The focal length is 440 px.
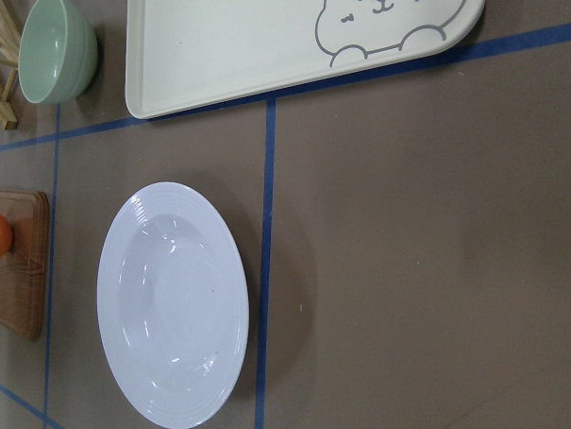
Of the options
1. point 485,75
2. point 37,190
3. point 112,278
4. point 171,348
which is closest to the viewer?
point 485,75

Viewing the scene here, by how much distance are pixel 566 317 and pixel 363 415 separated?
15.1 centimetres

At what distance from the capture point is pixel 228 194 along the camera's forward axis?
401mm

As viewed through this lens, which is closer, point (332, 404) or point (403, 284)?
point (403, 284)

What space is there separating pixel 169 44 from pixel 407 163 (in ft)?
0.977

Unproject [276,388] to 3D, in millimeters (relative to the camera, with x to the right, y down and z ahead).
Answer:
(-8, 145, 363)

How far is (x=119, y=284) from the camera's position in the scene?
18.09 inches

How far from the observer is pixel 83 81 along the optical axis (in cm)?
53.0

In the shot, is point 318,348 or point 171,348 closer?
point 318,348

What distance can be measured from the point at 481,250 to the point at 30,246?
607 mm

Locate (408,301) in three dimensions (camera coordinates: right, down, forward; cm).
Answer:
(8.3, 5.9, 29.3)

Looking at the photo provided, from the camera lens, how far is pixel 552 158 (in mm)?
242

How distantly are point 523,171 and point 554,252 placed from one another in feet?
0.160

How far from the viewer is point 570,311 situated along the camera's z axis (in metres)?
0.235

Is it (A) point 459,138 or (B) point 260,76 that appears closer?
(A) point 459,138

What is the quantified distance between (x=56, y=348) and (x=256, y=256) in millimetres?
401

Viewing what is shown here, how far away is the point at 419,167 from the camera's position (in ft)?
0.951

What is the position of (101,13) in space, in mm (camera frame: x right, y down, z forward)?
(-233, -254, 550)

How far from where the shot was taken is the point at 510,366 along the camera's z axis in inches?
10.00

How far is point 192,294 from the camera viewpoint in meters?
0.418

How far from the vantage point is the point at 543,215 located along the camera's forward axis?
24.4cm

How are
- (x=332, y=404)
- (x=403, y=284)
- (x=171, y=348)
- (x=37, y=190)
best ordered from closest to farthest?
(x=403, y=284)
(x=332, y=404)
(x=171, y=348)
(x=37, y=190)

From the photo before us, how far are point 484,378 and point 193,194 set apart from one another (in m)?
0.258
